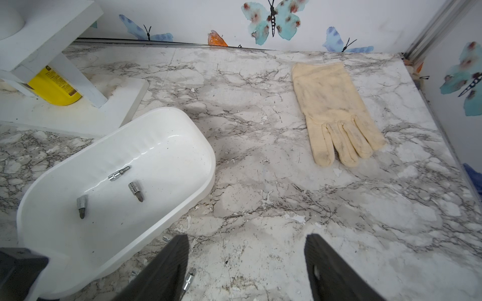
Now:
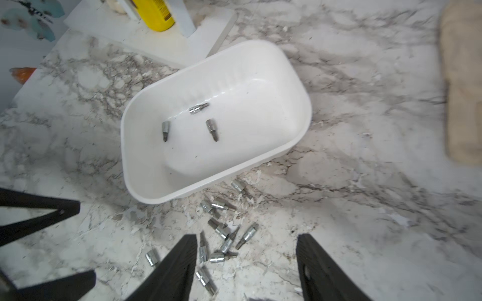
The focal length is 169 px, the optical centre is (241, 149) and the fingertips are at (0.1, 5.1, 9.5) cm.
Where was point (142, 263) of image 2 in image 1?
out of view
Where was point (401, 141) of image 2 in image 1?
[288, 160]
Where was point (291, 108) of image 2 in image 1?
[207, 154]
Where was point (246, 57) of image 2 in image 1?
[158, 121]
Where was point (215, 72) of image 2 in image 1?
[130, 138]
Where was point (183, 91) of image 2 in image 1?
[99, 162]
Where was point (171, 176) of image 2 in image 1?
[94, 254]
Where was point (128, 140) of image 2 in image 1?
[30, 231]
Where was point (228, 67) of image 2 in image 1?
[143, 131]
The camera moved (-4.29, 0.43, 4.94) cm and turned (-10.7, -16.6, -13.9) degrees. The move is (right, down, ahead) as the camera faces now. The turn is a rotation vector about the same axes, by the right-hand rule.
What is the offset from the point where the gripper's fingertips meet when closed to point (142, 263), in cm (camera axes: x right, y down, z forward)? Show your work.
Same point in image 1: out of view, so can't triangulate
Depth ≈ 23.8 cm
Right of the camera ≈ -14.1 cm
Down from the camera ≈ 15.1 cm
From the fingertips = (right, down, depth) - fingertips = (-14.1, 15.1, 23.8) - (0.1, 5.1, 9.5) = (-14.2, 10.0, 14.3) cm
Between the fingers? no
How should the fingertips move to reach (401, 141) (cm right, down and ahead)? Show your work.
Same point in image 1: (288, 160)
Lens distortion: small
Corrected for the turn = (288, 160) rotated by (10.7, 16.6, 13.9) degrees = (346, 147)
Shift in x = 346 - 401 = -55 px
Pixels from centre = 346 - 241 = 105 px
Depth = (focal length · move right - pixels from centre · move ahead) / shift = (169 · (-4.29) - 105 · 4.94) / (-55) = (-725.01 - 518.7) / (-55) = -1243.71 / (-55) = 22.6 cm
Right of the camera = (x - centre x) · depth / focal length = (401 - 241) · 22.6 / 169 = 21.4 cm
Down from the camera = (y - centre y) · depth / focal length = (141 - 149) · 22.6 / 169 = -1.1 cm
From the fingertips = (right, down, depth) - fingertips = (21.4, -1.1, 22.6) - (0.1, 5.1, 9.5) = (21.3, -6.2, 13.1) cm
Between the fingers? no
